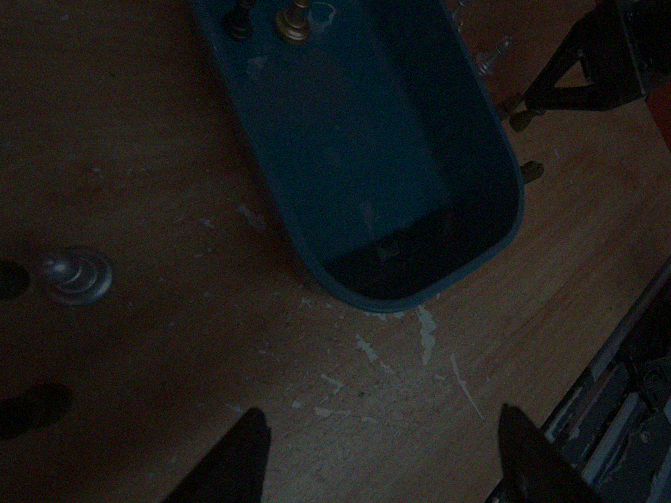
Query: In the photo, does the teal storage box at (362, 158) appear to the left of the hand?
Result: yes
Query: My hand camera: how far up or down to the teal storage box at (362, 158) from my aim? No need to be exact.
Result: 28 millimeters up
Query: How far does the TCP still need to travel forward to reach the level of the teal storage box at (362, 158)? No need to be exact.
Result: 179 millimeters
